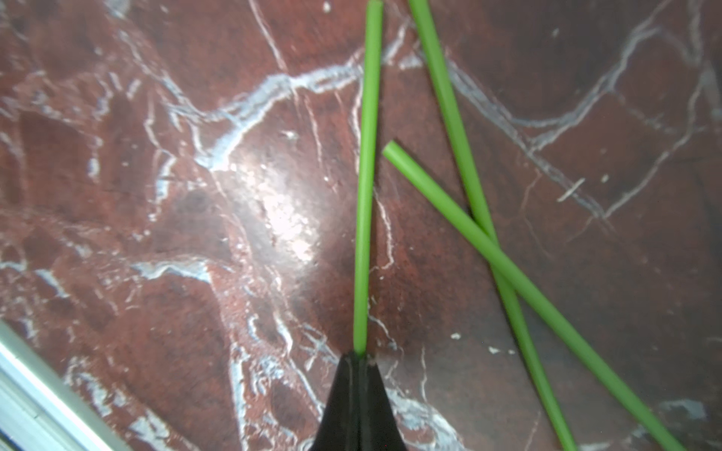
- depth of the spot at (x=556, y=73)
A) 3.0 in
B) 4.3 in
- A)
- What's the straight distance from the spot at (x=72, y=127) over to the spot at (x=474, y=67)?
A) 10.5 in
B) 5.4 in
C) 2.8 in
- B)
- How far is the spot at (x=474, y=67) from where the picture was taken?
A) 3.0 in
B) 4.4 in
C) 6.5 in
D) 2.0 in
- A)
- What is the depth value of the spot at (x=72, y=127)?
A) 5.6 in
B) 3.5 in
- B)
